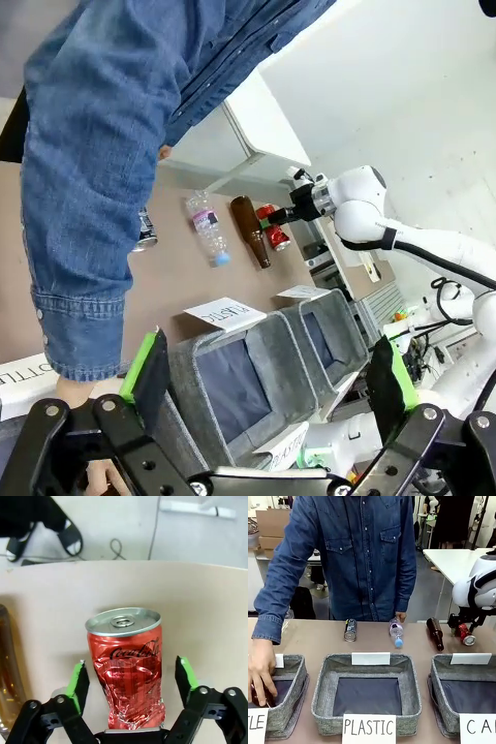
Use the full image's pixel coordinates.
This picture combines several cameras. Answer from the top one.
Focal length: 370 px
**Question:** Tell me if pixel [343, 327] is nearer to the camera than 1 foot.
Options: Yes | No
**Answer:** No

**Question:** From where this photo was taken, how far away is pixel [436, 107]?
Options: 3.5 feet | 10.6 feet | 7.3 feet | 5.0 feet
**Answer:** 10.6 feet

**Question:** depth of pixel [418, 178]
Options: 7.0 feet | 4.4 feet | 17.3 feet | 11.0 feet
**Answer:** 11.0 feet

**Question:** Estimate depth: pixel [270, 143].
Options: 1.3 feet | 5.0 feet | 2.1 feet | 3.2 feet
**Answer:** 5.0 feet

